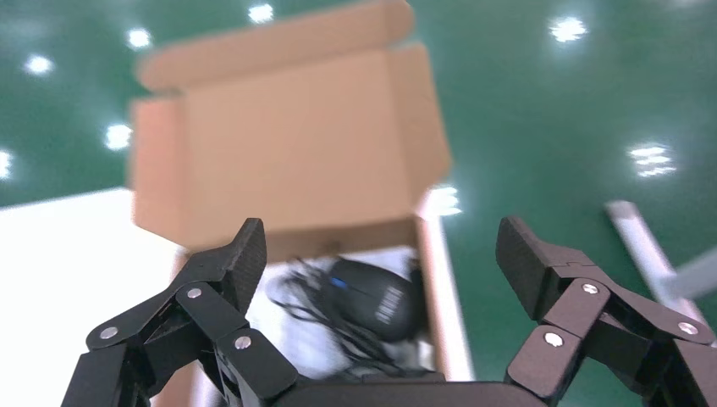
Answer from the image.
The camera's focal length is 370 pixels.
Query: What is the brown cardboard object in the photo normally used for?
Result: Packing and storing items
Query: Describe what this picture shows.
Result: Two black gripper fingers are above a cardboard box holding a black object and dark cables, with a shiny green floor in the background.
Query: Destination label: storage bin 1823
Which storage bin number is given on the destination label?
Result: The label gives storage bin 1823.
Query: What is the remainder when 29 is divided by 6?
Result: The remainder is 5.
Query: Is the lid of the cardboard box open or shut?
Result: The lid of the cardboard box is open.
Query: How much distance separates the camera from the point at (652,73)? Answer in cm.
Result: 114.8 cm
Query: Which is at less depth: the point at (522,127) or the open brown cardboard storage box at pixel (288,153)?
Result: The open brown cardboard storage box at pixel (288,153)
Query: How far into the scene is the point at (124,36), counting from the camera? Answer in cm.
Result: 163.5 cm
